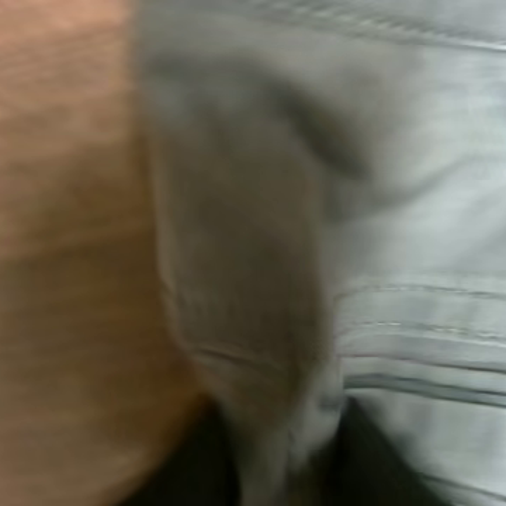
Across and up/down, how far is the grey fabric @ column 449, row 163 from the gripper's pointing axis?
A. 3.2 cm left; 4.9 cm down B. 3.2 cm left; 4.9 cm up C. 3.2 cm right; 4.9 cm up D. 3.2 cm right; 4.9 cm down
C
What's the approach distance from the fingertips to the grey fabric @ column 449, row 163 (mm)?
16 mm
